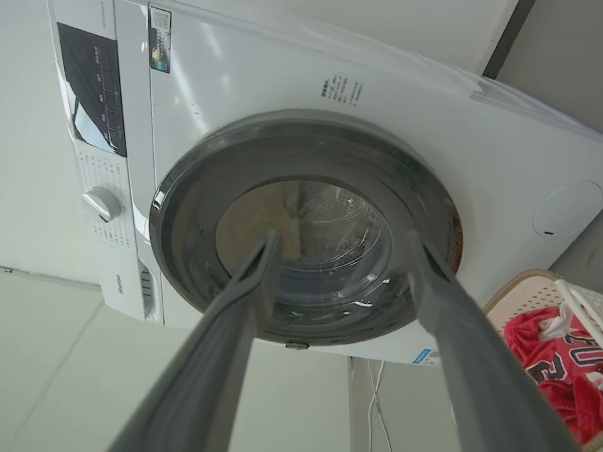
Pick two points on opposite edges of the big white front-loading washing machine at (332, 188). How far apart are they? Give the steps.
Physical size ≈ 80.6 cm
Edges: (74, 146), (583, 229)
Size in pixels = sqrt((583 - 74)^2 + (229 - 146)^2) = 516 px
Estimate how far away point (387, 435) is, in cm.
114.1
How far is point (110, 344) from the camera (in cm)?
116.2
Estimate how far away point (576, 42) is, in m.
0.656
